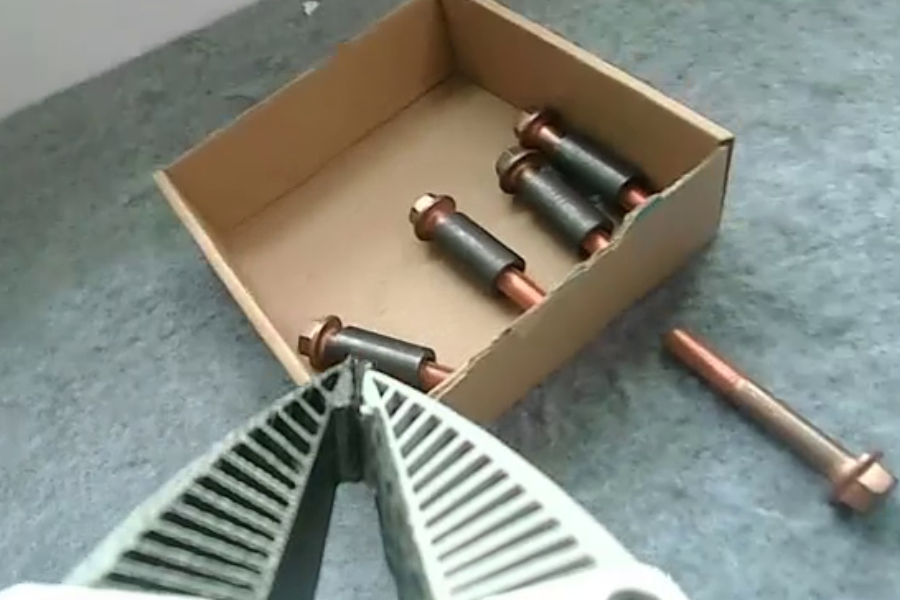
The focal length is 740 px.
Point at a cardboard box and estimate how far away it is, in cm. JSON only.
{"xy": [295, 196], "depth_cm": 33.8}
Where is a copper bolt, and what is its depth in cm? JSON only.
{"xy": [862, 482], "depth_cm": 20.0}
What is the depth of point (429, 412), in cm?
11.2
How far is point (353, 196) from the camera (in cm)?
32.9
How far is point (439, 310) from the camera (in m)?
0.284
